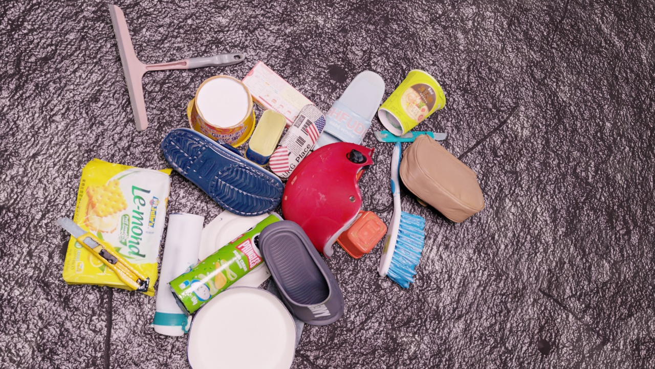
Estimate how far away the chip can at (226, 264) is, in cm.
86.7
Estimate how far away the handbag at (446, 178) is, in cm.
102.5
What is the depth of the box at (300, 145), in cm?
96.1
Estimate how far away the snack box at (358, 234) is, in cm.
98.5
